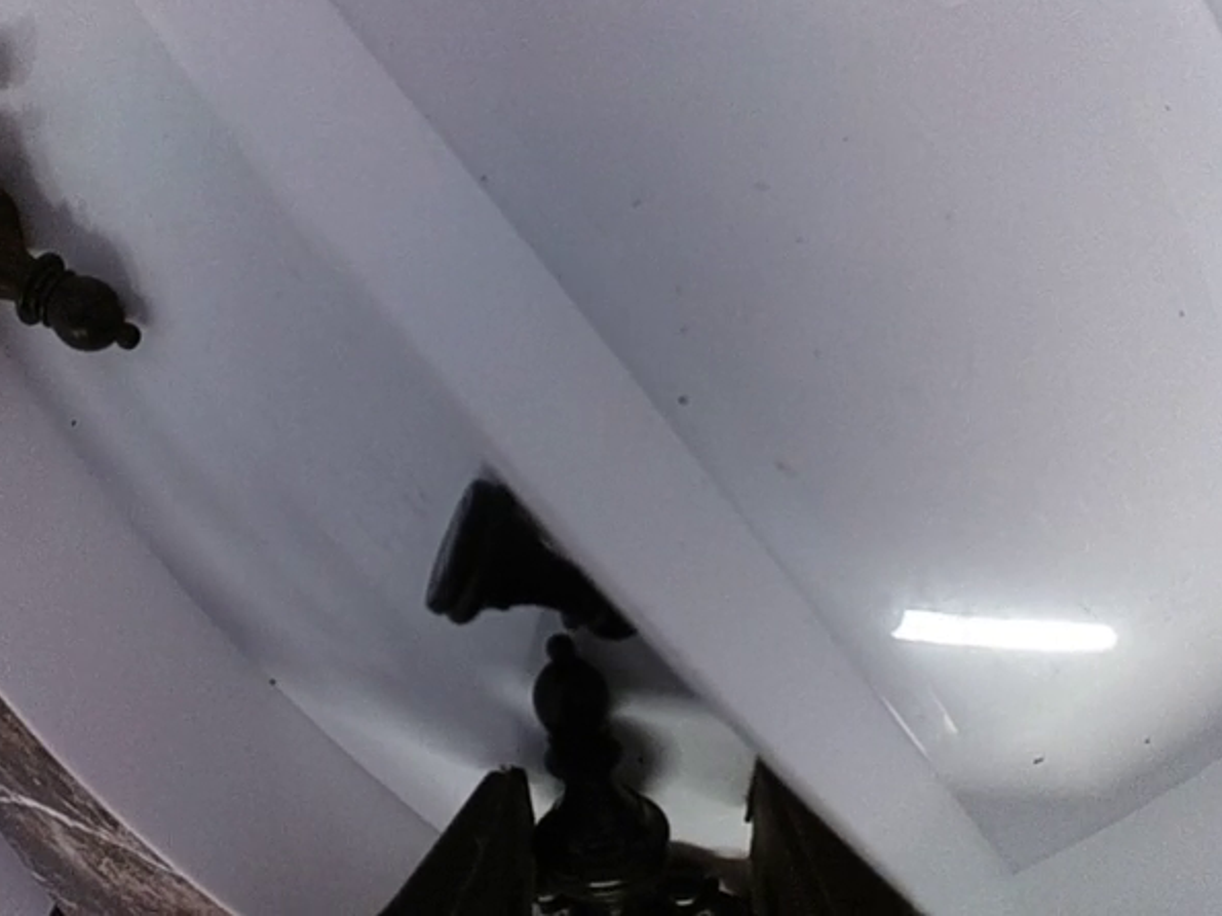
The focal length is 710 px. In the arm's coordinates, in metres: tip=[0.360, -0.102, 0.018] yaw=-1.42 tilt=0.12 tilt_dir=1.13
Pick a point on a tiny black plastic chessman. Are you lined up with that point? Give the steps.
Tiny black plastic chessman: pixel (74, 304)
Going straight down, the gripper lands at: (643, 800)
Error right in the image ≈ -0.074 m
Error up in the image ≈ 0.075 m
Image right, in the arm's axes = (cos(yaw), sin(yaw)) = (cos(-1.42), sin(-1.42)) = (0.150, -0.989)
Image up, in the arm's axes = (-sin(yaw), cos(yaw)) = (0.989, 0.150)
Move = error right × image right + error up × image up = -0.074 × (0.150, -0.989) + 0.075 × (0.989, 0.150) = (0.063, 0.084) m
Target = tip + move = (0.360, -0.102) + (0.063, 0.084) = (0.423, -0.018) m
Distance to move = √(0.063² + 0.084²) = 0.105 m
Lined up (within 0.02 m)? 0.105 ≥ 0.02, so no
